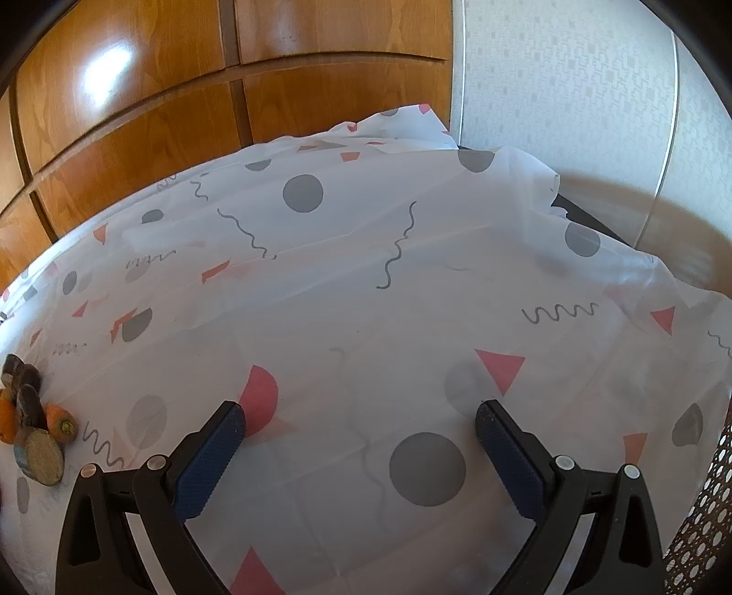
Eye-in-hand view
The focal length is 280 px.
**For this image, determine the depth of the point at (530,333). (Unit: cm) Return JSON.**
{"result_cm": 13.6}

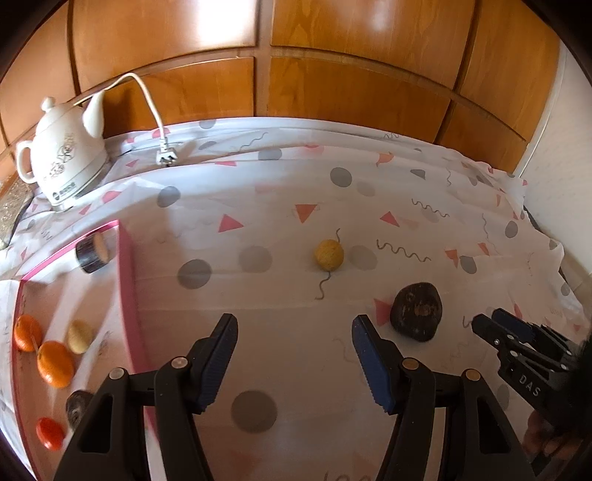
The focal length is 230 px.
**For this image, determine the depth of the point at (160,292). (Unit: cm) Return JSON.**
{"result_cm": 16.6}

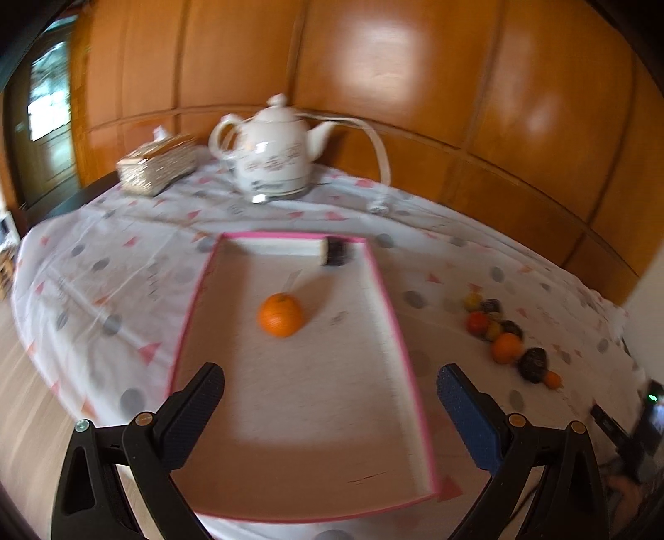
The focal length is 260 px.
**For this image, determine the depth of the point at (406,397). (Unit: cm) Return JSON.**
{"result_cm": 18.8}

